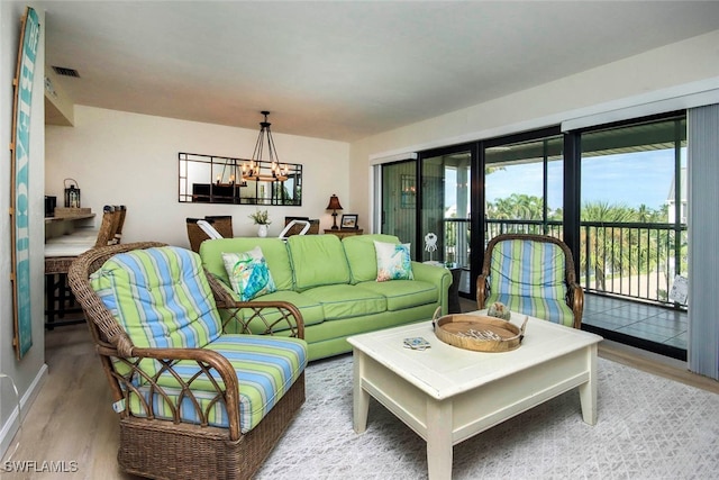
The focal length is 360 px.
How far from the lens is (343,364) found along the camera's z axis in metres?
2.71

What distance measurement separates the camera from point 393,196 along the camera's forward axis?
5984 millimetres

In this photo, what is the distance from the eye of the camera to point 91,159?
468 cm

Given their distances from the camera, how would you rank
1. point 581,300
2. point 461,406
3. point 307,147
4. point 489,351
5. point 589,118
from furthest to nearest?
point 307,147, point 589,118, point 581,300, point 489,351, point 461,406

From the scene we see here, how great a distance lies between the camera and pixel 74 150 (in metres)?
4.59

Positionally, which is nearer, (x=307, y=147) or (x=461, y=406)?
(x=461, y=406)

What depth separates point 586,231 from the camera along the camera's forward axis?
4031 millimetres

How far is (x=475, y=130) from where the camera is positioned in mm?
4332

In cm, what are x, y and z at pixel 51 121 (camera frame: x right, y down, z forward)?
(-370, -142, 427)

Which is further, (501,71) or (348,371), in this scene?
(501,71)

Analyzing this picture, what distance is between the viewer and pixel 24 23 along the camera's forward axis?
2.04 meters

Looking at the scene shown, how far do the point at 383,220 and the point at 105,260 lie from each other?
188 inches

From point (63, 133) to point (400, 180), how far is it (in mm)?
4638

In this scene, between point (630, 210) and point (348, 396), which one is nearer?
point (348, 396)

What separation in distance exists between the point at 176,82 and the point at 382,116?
2.52 m

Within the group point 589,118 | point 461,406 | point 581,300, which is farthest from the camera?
point 589,118

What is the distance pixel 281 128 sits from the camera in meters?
5.66

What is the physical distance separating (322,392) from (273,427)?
69 cm

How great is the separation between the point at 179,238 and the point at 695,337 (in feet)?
19.2

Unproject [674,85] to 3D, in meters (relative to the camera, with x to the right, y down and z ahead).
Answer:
(2.42, -1.18, 2.73)

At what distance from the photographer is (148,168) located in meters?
5.02

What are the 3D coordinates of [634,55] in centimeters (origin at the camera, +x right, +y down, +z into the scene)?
(230, -154, 297)

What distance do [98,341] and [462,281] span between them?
4205 mm
